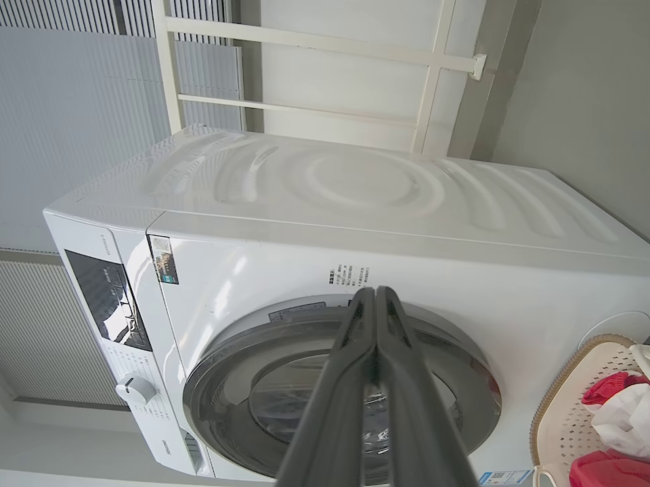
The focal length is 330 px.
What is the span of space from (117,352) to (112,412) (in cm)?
186.7

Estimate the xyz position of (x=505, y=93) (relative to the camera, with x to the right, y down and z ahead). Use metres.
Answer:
(0.570, -0.477, 0.977)

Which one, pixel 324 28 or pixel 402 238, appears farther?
pixel 324 28

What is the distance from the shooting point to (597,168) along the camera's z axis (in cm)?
59.2

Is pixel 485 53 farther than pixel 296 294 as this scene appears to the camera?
Yes

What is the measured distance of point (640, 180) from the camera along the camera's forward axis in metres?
0.489

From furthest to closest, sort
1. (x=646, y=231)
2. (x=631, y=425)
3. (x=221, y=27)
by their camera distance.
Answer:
(x=221, y=27)
(x=646, y=231)
(x=631, y=425)

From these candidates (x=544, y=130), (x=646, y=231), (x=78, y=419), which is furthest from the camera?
(x=78, y=419)

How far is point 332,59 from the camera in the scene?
110.9cm

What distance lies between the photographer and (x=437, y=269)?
1.312 ft

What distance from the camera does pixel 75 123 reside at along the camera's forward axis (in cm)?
123.4

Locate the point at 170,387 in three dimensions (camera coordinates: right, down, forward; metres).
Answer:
(-0.250, 0.237, 0.567)

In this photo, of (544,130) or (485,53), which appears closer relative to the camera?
(544,130)

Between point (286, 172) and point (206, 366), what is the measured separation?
309 mm

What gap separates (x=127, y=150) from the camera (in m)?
1.265

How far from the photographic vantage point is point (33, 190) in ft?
4.478

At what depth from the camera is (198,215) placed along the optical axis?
440 mm

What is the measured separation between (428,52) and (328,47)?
1.038ft

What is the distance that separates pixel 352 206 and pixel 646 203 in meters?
0.491

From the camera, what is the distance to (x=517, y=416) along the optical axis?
1.767ft

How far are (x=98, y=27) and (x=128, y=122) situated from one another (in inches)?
11.42

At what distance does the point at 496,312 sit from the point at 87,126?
1.429 meters

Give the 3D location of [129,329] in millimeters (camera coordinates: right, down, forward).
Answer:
(-280, 125, 508)
